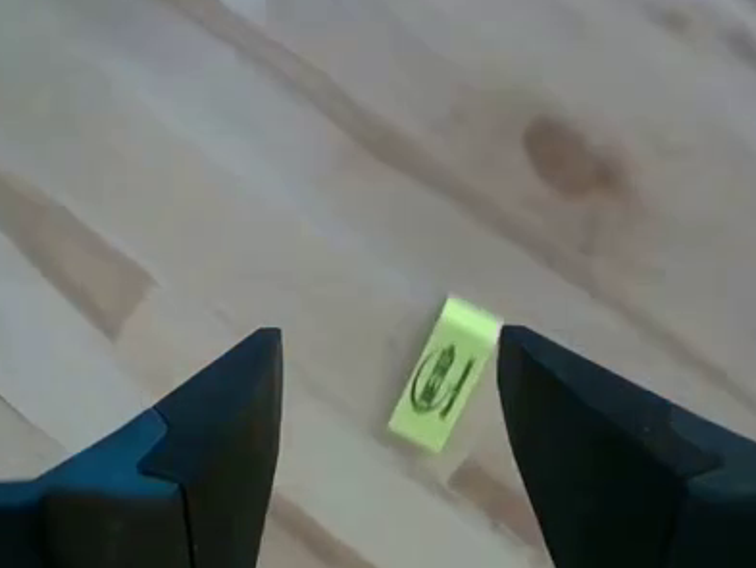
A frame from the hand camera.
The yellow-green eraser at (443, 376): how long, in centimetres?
My estimate is 5.1 cm.

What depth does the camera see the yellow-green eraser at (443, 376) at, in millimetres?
I'd estimate 209 mm.

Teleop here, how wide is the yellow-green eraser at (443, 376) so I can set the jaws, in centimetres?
Around 2.0 cm across.

